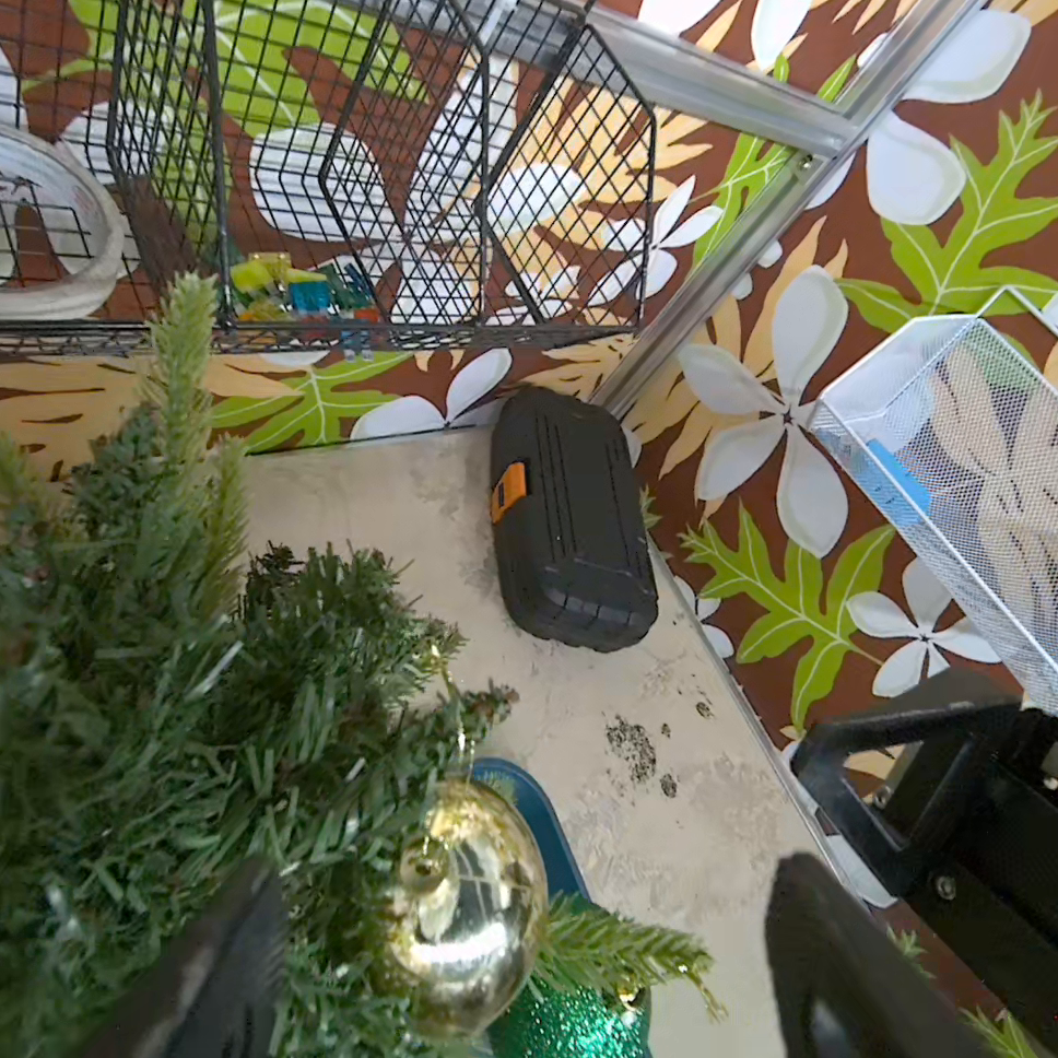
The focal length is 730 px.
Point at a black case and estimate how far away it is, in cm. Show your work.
Location: (568, 526)
Endpoints: (543, 389), (589, 647)
Size in the image = √((589 − 543)² + (647 − 389)²) = 262 px
Real size ≈ 25.0 cm
Depth = focal length × real size / size in the image = 730 × 25.0 / 262 = 69.7 cm
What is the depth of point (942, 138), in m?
0.615
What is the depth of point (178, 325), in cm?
17.2
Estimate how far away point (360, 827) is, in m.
0.156
